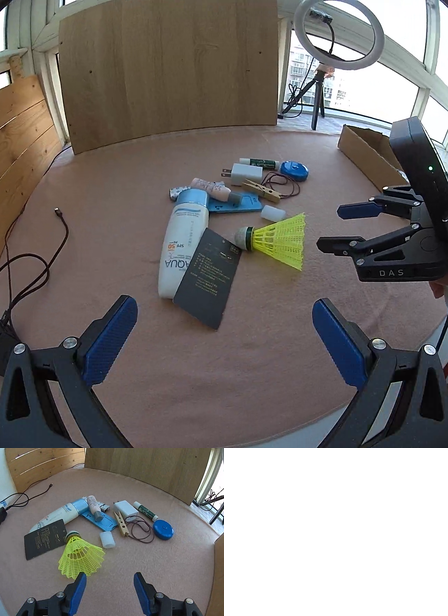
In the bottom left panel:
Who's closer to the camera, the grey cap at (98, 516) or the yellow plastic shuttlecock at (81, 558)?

The yellow plastic shuttlecock is closest.

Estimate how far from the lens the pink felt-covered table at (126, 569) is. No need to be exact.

Its depth is about 7 inches.

